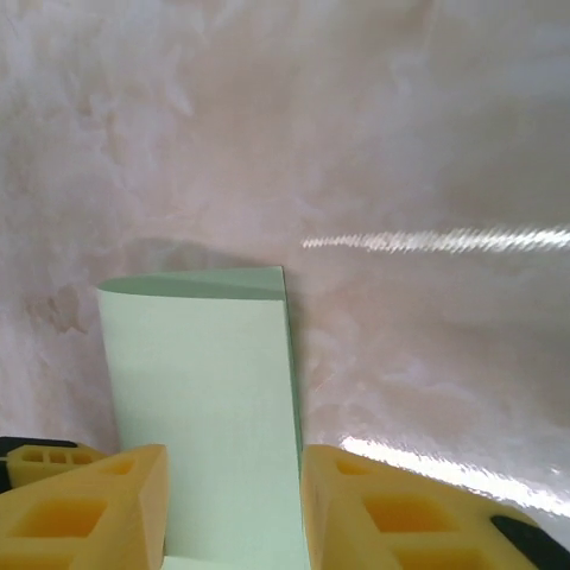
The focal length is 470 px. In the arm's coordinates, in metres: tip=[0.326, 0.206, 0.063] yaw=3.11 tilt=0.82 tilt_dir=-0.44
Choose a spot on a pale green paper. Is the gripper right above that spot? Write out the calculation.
Pale green paper: at (230, 505)
Where the gripper would land: (370, 394)
Offset right in the image ≈ -0.048 m
Offset up in the image ≈ -0.054 m
Image right, in the arm's axes = (cos(yaw), sin(yaw)) = (cos(3.11), sin(3.11)) = (-1.000, 0.032)
Image up, in the arm's axes = (-sin(yaw), cos(yaw)) = (-0.032, -1.000)
Move = offset right · image right + offset up · image up = -0.048 · (-1.000, 0.032) + (-0.054) · (-0.032, -1.000) = (0.050, 0.052) m
Goal = tip + move = (0.326, 0.206) + (0.050, 0.052) = (0.376, 0.258) m
Distance to move = √(0.050² + 0.052²) = 0.072 m
Lined up (within 0.02 m)? 0.072 ≥ 0.02, so no
